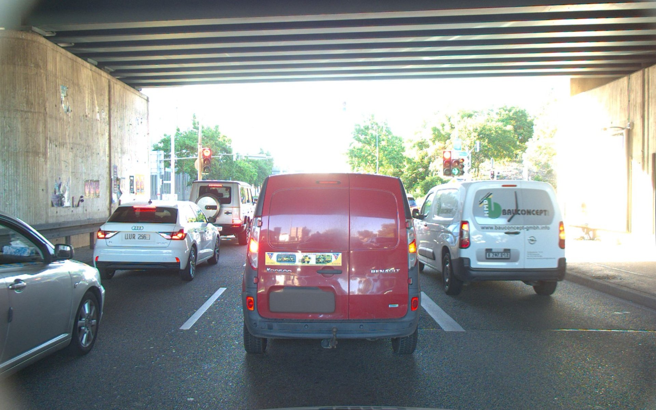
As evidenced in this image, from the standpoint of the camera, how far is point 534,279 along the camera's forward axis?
26.8ft

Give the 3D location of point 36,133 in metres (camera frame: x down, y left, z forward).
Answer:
(-1.45, 6.60, 12.27)

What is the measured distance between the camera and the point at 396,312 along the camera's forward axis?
5070mm

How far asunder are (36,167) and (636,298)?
12100 millimetres

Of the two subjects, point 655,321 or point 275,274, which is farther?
point 655,321

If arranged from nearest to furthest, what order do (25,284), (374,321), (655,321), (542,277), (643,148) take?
(25,284) < (374,321) < (655,321) < (542,277) < (643,148)

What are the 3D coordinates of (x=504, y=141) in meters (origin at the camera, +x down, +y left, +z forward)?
(-7.17, -21.41, 69.02)

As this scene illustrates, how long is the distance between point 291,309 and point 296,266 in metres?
0.37

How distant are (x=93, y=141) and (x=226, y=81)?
18.8 feet

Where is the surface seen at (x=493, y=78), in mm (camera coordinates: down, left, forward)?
(-3919, -5346, 18464)

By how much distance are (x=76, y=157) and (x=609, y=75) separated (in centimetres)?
1629

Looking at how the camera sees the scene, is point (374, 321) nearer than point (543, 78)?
Yes

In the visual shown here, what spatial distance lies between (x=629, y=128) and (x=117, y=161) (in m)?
14.9

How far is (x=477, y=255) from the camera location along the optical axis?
27.0 feet

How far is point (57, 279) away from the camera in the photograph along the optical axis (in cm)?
464

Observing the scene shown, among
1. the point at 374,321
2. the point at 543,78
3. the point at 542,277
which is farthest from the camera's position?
the point at 543,78

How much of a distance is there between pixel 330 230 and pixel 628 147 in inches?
521

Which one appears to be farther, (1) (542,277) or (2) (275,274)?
(1) (542,277)

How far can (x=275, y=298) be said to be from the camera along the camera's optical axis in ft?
16.3

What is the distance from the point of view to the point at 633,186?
1519 cm

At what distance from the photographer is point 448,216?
31.0ft

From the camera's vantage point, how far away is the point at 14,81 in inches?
470

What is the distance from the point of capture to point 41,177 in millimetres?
12361
